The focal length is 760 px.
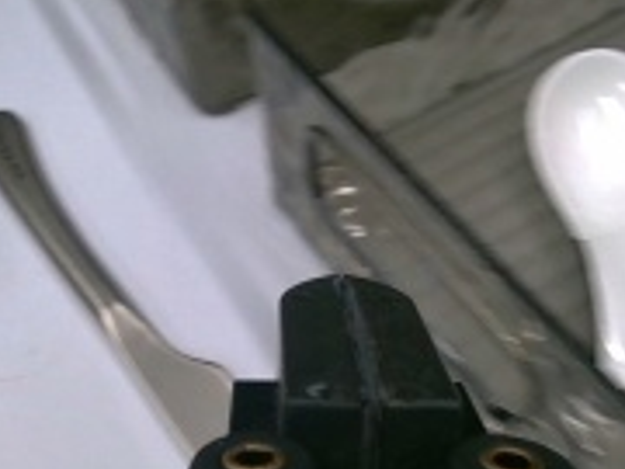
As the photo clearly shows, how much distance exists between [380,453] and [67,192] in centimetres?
20.7

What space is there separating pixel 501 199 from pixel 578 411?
0.116 m

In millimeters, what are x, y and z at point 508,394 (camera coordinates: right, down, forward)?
(41, 34, 160)

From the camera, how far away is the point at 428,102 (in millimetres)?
269

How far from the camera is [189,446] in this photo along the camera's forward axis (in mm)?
196

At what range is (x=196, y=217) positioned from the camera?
24.6 centimetres

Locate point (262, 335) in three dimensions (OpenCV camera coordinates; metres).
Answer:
(-0.015, 0.030, 0.219)

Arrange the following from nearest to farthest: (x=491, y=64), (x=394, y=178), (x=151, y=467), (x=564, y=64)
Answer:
(x=394, y=178), (x=151, y=467), (x=564, y=64), (x=491, y=64)

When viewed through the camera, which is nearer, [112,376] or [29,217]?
[112,376]

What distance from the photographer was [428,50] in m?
0.250

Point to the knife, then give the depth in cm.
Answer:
(102,310), 22.3 cm

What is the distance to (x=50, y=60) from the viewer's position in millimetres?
297

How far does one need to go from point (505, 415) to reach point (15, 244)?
0.533ft

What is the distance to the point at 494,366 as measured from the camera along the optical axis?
16.0 cm

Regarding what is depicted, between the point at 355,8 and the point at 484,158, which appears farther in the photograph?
the point at 484,158

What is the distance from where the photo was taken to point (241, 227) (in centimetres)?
24.3

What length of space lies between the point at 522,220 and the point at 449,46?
0.062 meters

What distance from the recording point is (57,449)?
0.199 m
